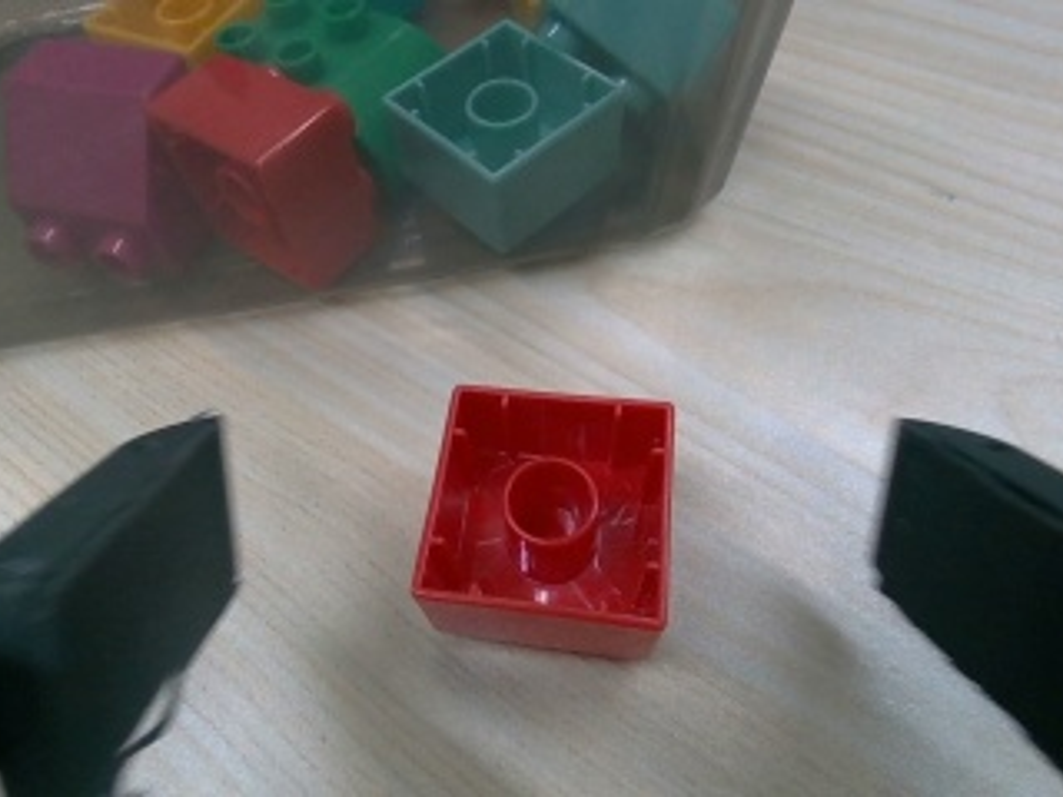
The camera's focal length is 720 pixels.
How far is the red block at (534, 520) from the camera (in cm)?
9.5
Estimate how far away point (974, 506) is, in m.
0.074
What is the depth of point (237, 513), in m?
0.124
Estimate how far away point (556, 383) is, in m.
0.133
